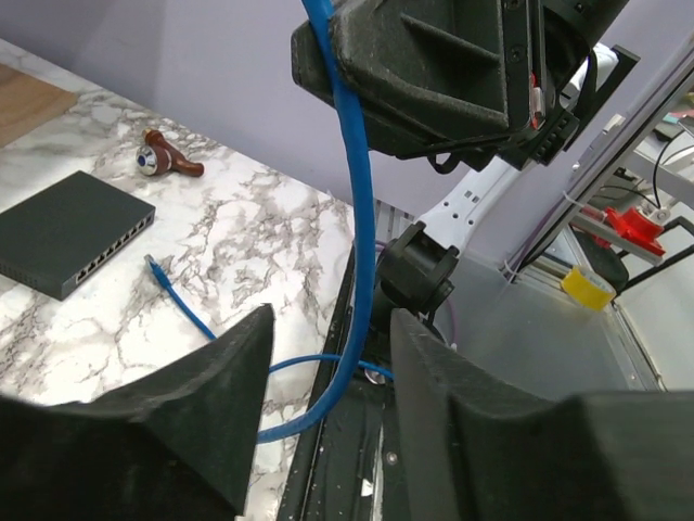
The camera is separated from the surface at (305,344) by 49 centimeters.
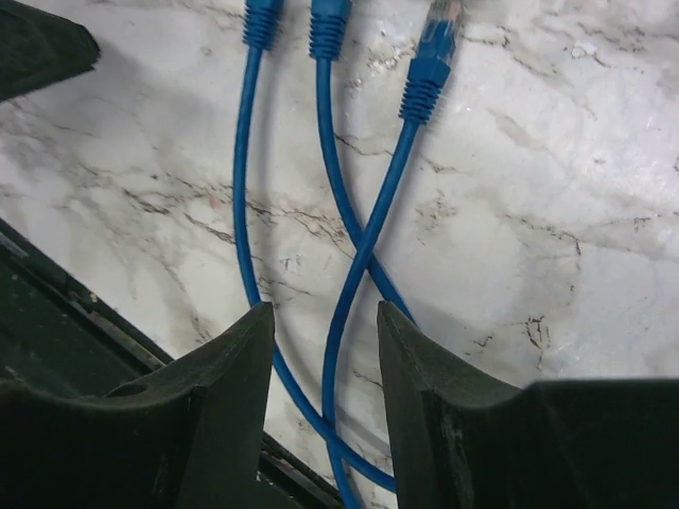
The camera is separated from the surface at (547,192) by 15 centimeters.
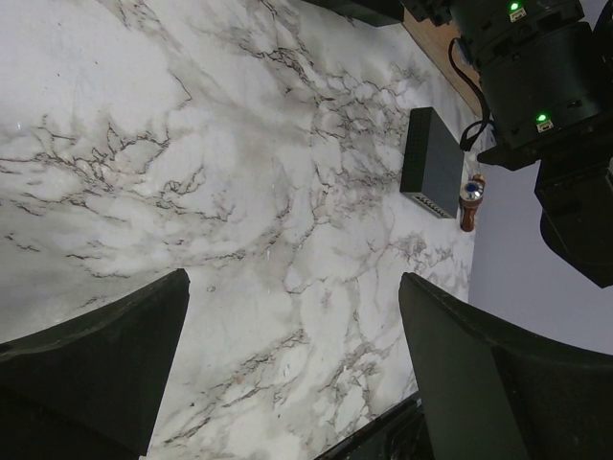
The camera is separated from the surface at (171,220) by 19 centimeters.
